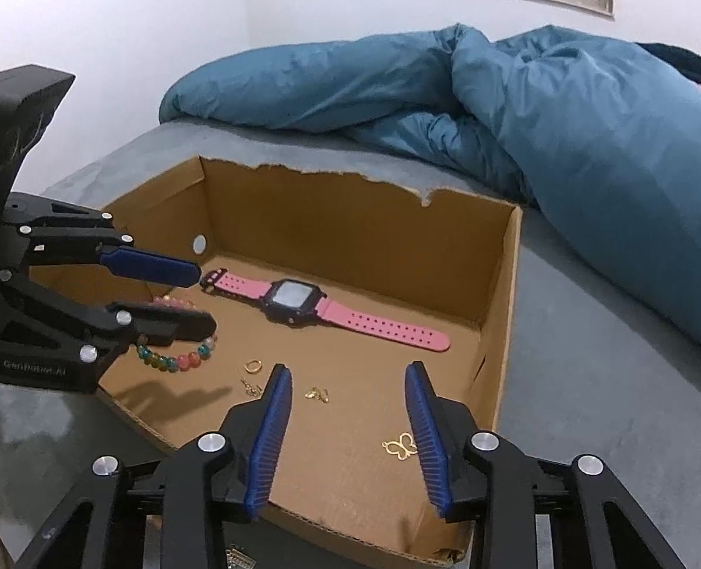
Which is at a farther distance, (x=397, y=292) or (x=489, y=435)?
(x=397, y=292)

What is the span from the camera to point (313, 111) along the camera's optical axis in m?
0.64

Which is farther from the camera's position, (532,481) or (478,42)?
(478,42)

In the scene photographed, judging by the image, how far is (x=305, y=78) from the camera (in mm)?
604

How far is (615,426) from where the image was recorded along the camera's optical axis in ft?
0.67

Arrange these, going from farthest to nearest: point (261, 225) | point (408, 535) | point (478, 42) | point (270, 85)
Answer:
point (270, 85) → point (478, 42) → point (261, 225) → point (408, 535)

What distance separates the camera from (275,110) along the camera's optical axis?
0.67 m

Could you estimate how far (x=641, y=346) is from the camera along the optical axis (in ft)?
0.84

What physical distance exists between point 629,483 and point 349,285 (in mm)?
292

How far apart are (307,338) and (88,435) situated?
0.660 ft

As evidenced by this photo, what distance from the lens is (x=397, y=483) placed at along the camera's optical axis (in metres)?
0.20

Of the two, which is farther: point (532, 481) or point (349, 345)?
point (349, 345)

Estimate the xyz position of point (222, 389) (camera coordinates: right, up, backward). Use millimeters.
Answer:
(-96, -78, -251)

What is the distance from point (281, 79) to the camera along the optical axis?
63.1cm

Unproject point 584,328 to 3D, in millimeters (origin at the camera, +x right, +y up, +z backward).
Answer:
(218, -41, -285)

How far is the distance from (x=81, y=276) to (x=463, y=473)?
0.29 m

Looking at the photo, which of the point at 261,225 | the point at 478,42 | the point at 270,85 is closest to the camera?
the point at 261,225

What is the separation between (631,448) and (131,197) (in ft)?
1.46

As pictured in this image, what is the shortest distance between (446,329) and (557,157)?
0.21 m

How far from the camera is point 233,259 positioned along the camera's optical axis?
1.209ft

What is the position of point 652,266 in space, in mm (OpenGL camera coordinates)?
(283, 17, -250)

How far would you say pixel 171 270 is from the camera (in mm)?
189

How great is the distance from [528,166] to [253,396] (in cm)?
36.4
